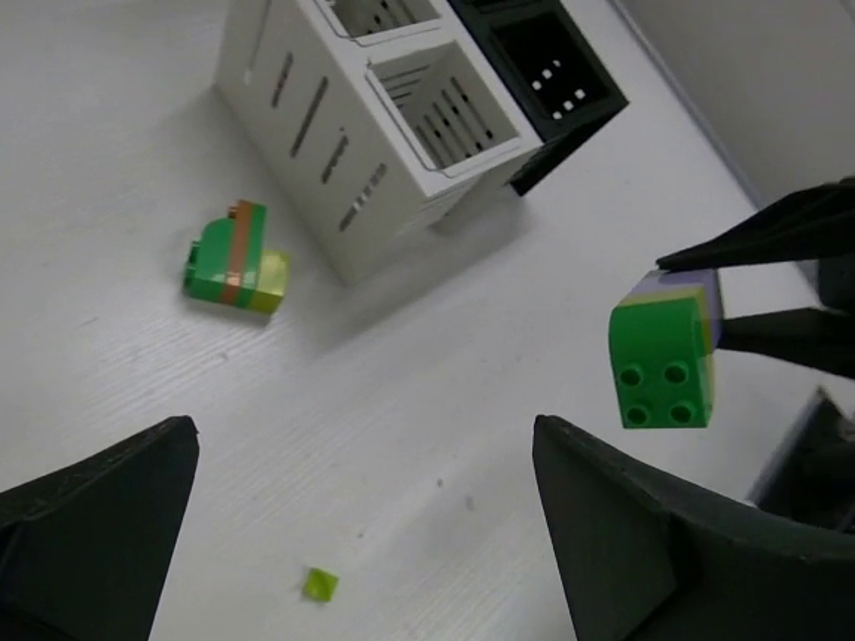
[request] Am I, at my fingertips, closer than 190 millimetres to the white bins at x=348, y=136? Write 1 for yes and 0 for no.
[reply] 0
